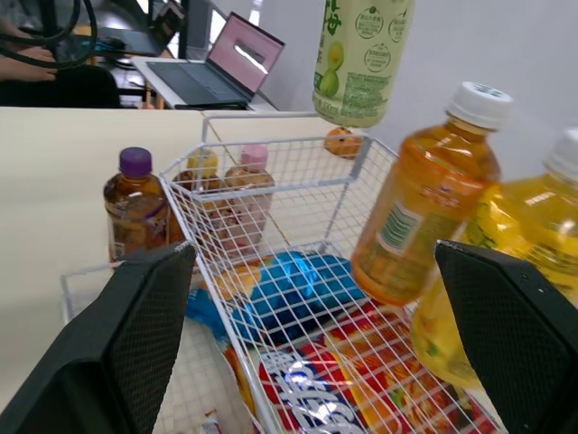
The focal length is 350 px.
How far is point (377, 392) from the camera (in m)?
0.263
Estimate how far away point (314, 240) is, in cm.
51.0
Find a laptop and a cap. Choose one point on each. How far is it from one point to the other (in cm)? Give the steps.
Laptop: pixel (244, 54), depth ~ 112.3 cm
Cap: pixel (479, 104), depth ~ 18.1 cm
Offset in the image plane ~ 52.7 cm
Depth offset = 112.3 - 18.1 = 94.2 cm
Distance = sqrt(offset in the image plane**2 + depth offset**2) = sqrt(52.7**2 + 94.2**2) = 107.9 cm
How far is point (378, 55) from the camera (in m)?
0.237
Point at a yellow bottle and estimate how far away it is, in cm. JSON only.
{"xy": [442, 172], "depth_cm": 19.7}
